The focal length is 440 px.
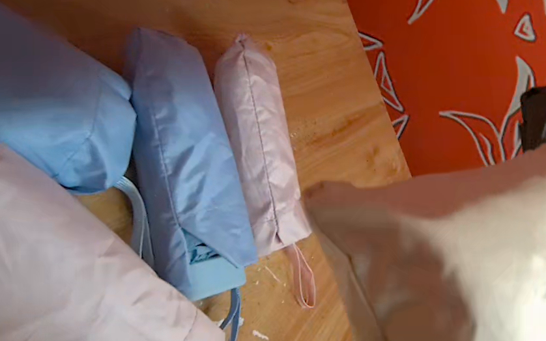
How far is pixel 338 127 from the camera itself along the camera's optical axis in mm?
587

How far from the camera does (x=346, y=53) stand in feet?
2.18

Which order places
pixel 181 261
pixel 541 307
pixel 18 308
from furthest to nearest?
pixel 181 261, pixel 18 308, pixel 541 307

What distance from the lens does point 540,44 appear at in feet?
2.06

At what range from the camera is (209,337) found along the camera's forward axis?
0.960ft

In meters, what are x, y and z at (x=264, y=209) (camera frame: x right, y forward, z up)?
(-0.002, 0.387, -0.030)

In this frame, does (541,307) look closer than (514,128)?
Yes

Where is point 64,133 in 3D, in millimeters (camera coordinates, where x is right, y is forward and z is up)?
(-101, 275, 19)

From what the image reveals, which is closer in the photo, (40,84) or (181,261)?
(40,84)

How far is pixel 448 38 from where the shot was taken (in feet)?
2.34

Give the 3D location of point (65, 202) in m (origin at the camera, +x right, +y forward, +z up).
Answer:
(-0.095, 0.261, -0.015)

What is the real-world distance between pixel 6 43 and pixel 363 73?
0.52 m

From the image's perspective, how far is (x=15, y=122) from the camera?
0.26m

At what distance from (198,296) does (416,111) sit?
584mm

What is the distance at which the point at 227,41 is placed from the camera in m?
0.46

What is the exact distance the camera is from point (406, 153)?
2.676 feet

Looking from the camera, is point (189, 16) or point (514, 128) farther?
point (514, 128)

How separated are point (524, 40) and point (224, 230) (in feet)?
1.94

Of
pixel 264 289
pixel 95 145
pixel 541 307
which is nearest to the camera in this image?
pixel 541 307

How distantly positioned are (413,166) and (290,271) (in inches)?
18.11

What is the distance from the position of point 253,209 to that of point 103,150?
13.2cm

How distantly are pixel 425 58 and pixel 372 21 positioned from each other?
11.8cm

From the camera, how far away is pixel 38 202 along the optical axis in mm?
247
